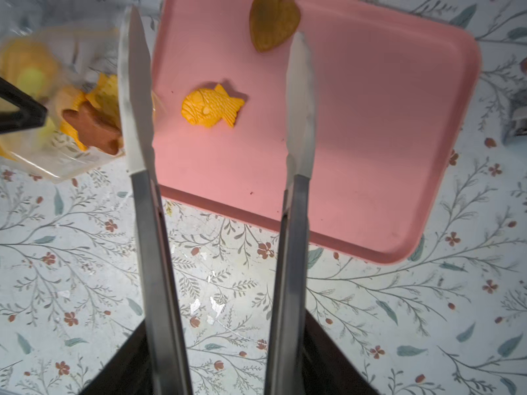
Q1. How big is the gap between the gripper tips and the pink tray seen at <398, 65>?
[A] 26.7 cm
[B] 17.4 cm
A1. A

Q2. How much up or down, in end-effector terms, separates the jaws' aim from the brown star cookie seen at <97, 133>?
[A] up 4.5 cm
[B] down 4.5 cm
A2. A

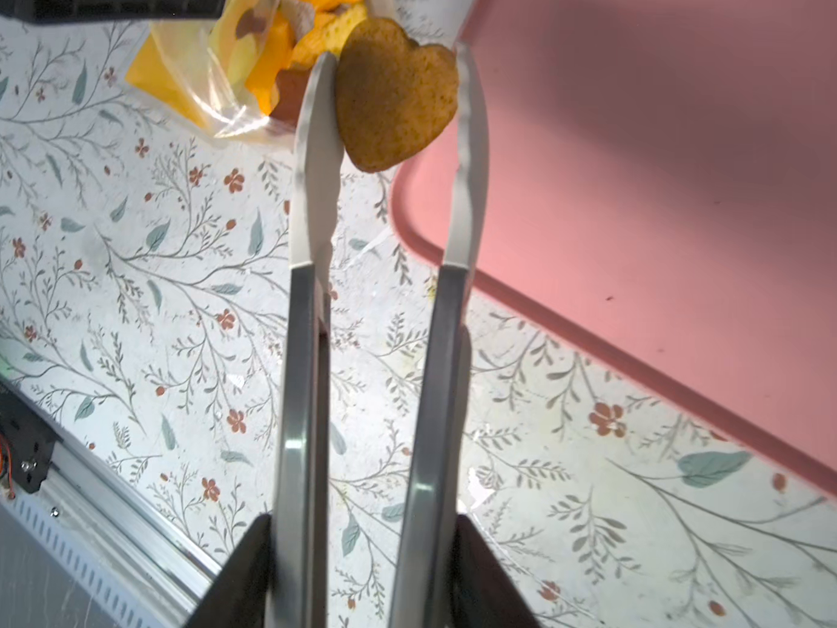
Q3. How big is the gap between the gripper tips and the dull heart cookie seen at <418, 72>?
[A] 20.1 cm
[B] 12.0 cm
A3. B

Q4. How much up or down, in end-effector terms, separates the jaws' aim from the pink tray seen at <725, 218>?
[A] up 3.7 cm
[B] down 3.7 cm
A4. A

